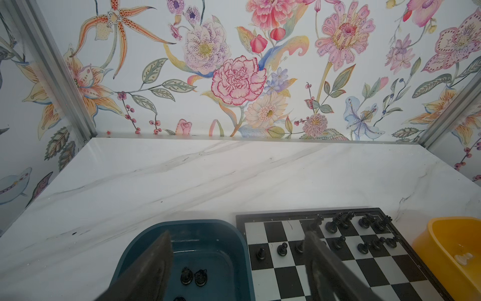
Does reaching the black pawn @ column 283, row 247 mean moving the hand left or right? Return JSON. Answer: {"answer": "right"}
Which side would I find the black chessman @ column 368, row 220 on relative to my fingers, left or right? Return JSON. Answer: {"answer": "right"}
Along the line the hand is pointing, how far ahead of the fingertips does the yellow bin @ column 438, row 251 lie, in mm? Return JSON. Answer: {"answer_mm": 105}
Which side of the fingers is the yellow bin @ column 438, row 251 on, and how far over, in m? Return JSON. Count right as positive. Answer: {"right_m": 0.321}
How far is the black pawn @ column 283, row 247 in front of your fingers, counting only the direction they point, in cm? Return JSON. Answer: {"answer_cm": 11.2}
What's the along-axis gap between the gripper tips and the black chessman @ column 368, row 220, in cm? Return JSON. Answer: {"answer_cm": 16.5}
